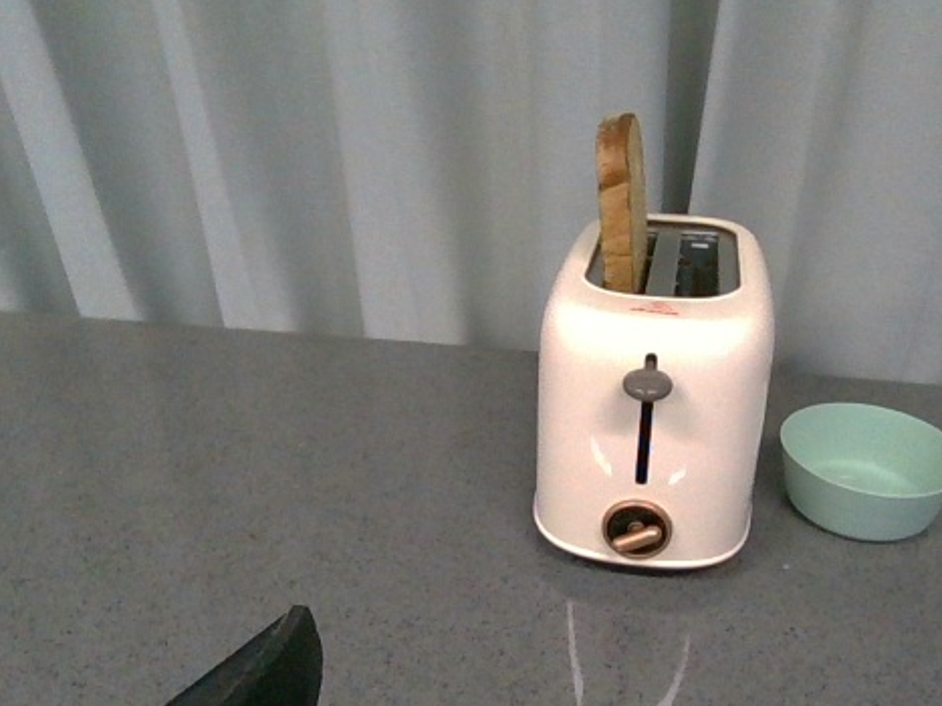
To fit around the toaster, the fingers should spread 119 millimetres.
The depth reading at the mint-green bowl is 579 millimetres.
